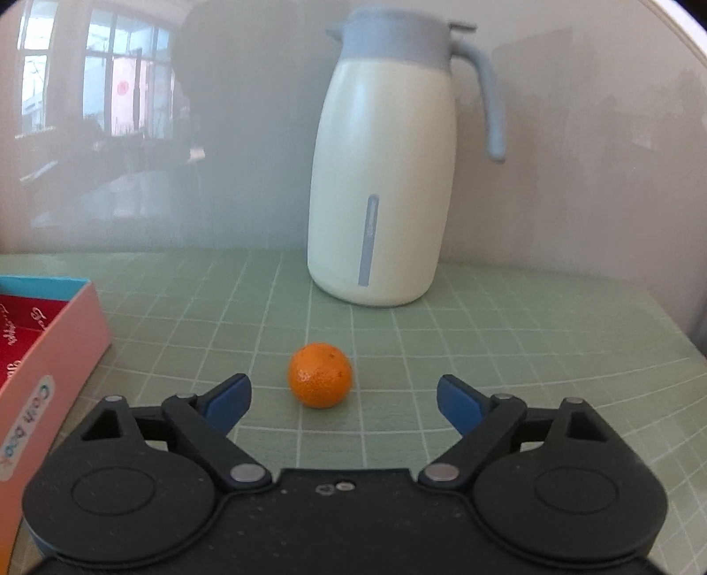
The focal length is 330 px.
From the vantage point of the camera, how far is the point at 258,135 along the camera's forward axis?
0.320 meters

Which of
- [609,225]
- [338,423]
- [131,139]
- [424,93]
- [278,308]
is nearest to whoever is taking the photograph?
[338,423]

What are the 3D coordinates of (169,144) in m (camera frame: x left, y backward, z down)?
(0.207, -0.316, -0.184)

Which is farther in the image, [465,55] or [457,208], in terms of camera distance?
[457,208]

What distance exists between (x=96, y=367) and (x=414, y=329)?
0.253 m

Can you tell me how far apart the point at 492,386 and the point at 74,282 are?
0.314 m

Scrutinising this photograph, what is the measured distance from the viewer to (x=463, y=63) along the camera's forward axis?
27.7 cm

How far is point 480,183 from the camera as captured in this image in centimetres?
34.9

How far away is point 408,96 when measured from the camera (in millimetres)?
204

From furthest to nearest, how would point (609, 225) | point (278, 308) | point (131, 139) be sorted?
point (609, 225)
point (131, 139)
point (278, 308)

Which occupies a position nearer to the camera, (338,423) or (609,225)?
(338,423)

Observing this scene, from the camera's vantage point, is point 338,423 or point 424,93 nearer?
point 338,423

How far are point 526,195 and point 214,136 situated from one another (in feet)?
1.248

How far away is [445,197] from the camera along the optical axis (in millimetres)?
258

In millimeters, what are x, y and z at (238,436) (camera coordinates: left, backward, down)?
(59, -165, 76)

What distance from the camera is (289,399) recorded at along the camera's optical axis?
0.194 m

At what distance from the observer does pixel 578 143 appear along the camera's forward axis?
31.5 cm

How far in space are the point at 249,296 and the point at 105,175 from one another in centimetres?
28.2

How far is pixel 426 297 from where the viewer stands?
309 mm

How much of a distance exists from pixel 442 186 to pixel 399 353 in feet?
0.451

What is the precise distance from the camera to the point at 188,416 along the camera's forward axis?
0.075 meters

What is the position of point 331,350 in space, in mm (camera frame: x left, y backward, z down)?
(8, -185, 29)

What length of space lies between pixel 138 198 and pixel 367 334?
33.4 centimetres
